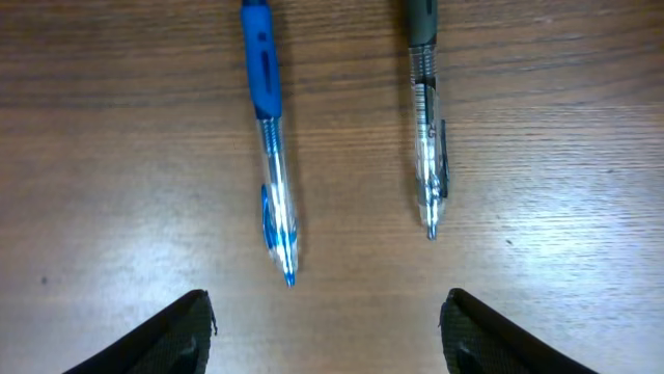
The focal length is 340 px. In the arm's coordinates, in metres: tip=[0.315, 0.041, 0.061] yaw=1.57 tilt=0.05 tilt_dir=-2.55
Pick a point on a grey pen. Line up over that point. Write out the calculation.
Grey pen: pixel (430, 185)
Spot straight below the gripper: (336, 198)
Offset right in the image ≈ 0.041 m
Offset up in the image ≈ 0.010 m
Image right, in the arm's axes = (cos(yaw), sin(yaw)) = (cos(1.57), sin(1.57)) = (0.001, 1.000)
Image up, in the arm's axes = (-sin(yaw), cos(yaw)) = (-1.000, 0.001)
Move = offset right × image right + offset up × image up = 0.041 × (0.001, 1.000) + 0.010 × (-1.000, 0.001) = (-0.010, 0.041) m
Target = tip + move = (0.315, 0.041) + (-0.010, 0.041) = (0.305, 0.082) m
Length of the move = √((-0.010)² + 0.041²) = 0.042 m
Already lined up (within 0.02 m)? 0.042 ≥ 0.02, so no
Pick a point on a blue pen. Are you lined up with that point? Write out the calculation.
Blue pen: pixel (280, 217)
Spot straight below the gripper: (336, 198)
Offset right in the image ≈ -0.026 m
Offset up in the image ≈ -0.008 m
Image right, in the arm's axes = (cos(yaw), sin(yaw)) = (cos(1.57), sin(1.57)) = (0.001, 1.000)
Image up, in the arm's axes = (-sin(yaw), cos(yaw)) = (-1.000, 0.001)
Move = offset right × image right + offset up × image up = -0.026 × (0.001, 1.000) + (-0.008) × (-1.000, 0.001) = (0.008, -0.026) m
Target = tip + move = (0.315, 0.041) + (0.008, -0.026) = (0.323, 0.015) m
Length of the move = √(0.008² + (-0.026)²) = 0.027 m
Lined up (within 0.02 m)? 0.027 ≥ 0.02, so no
